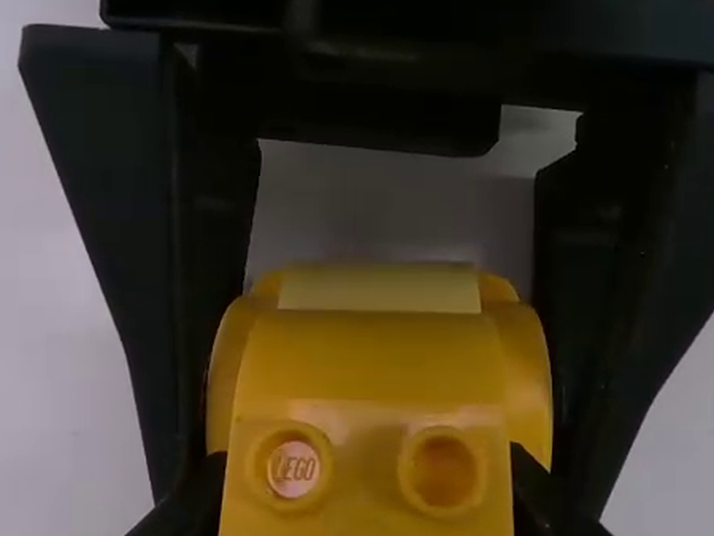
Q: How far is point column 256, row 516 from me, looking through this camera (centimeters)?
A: Relative to the camera, point column 256, row 516 sits at a depth of 7.1 centimeters.
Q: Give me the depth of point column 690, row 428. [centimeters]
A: Point column 690, row 428 appears at a camera distance of 12.4 centimeters.
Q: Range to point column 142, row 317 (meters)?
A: Along the camera's viewing axis, point column 142, row 317 is 0.089 meters out.
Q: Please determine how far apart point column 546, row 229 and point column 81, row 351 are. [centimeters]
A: The actual distance between point column 546, row 229 and point column 81, row 351 is close to 10.4 centimeters.
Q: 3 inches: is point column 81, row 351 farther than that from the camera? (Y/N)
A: Y
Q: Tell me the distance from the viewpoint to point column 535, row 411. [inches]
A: The estimated depth of point column 535, row 411 from the camera is 3.4 inches.
